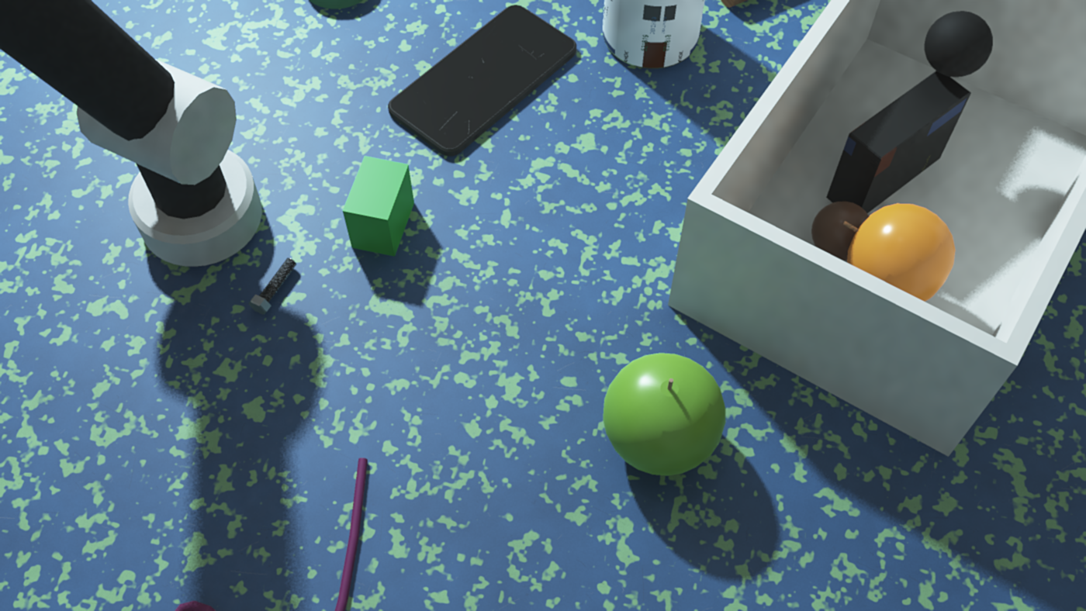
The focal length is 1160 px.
Input: What's the distance between the box at (898, 142) and the block at (378, 205)? Tell me briefly.
Output: Best guess: 0.340 m.
Input: What's the range from the camera to the ball at (834, 228)? Tell me briefly.
Output: Roughly 0.758 m from the viewpoint.
Input: Checking: how far is the box at (898, 142) from my camera right now? Tell me briefly.
Output: Maybe 0.748 m.
